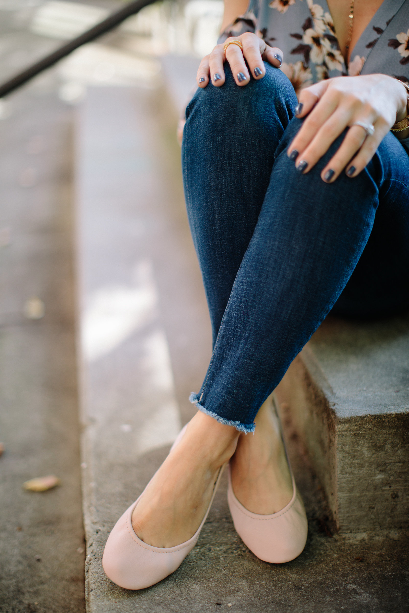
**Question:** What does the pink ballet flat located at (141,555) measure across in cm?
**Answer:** About 8.1 centimetres, judging by the image.

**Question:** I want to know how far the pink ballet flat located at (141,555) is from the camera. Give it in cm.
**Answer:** I'd estimate 61.9 centimetres.

